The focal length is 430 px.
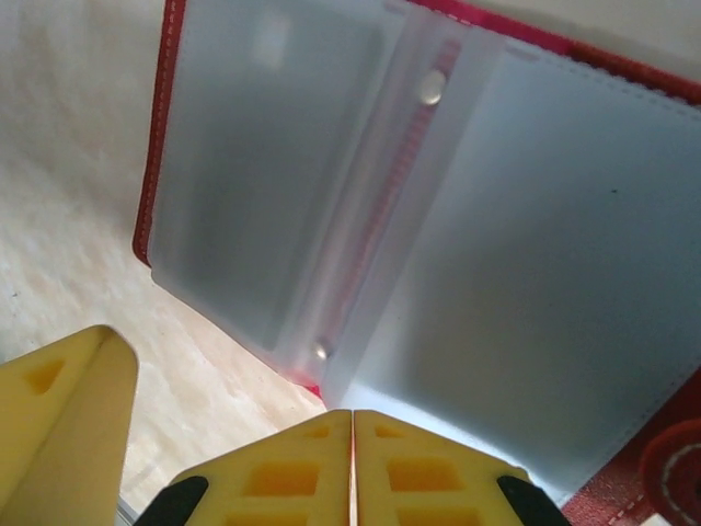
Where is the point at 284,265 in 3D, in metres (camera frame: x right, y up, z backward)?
(-0.018, 0.001, -0.119)

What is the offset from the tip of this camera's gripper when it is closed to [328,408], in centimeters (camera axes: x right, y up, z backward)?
(-0.7, -0.5, -3.0)

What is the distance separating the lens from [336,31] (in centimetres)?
9.5

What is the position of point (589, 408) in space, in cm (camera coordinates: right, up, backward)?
(4.8, -2.8, -8.5)

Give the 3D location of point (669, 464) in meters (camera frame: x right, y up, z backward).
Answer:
(0.059, -0.037, -0.079)

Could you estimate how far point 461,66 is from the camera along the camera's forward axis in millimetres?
85

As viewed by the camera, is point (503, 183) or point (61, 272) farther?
point (61, 272)

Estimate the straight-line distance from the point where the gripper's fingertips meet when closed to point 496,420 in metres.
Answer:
0.032

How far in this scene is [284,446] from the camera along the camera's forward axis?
0.242ft

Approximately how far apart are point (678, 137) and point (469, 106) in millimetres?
36

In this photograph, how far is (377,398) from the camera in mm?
112

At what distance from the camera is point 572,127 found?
77 mm

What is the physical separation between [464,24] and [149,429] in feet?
0.651

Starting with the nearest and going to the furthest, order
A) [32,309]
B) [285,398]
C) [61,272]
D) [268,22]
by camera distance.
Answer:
[268,22] → [285,398] → [61,272] → [32,309]

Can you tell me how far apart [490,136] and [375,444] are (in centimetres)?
6.2

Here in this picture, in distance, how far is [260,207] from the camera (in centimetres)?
11.8

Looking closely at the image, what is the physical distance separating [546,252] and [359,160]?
0.046m

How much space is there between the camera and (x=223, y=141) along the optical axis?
119 mm

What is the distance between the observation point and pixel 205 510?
5.7cm

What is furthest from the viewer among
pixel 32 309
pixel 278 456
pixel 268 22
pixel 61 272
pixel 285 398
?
pixel 32 309

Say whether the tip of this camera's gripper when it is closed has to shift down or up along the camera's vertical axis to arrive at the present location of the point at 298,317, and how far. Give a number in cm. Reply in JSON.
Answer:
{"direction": "up", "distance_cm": 2.1}

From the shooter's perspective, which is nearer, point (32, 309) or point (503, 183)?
point (503, 183)

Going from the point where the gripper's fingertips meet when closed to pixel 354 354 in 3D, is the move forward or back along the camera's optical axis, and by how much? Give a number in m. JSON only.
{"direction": "forward", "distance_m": 0.021}

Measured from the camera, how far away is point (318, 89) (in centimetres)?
10.1

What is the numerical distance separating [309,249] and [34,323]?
20.3 centimetres

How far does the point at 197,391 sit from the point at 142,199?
74 mm

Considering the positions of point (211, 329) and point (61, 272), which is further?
point (61, 272)
